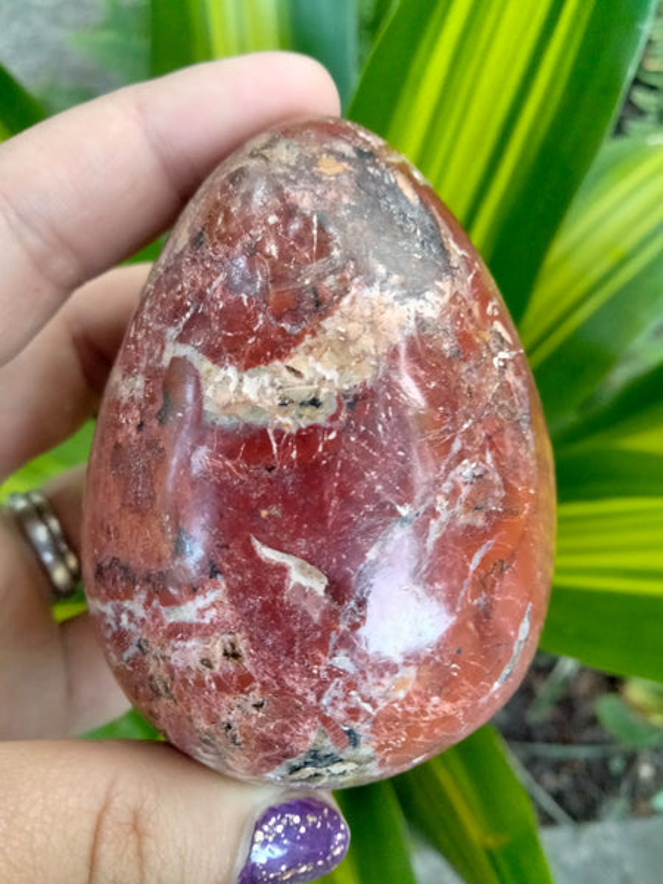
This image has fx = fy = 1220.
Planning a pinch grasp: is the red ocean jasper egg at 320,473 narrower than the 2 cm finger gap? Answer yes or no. No.
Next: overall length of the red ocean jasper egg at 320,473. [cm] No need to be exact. Approximately 7 cm.
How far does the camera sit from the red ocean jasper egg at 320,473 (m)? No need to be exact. Depth: 0.13 m.
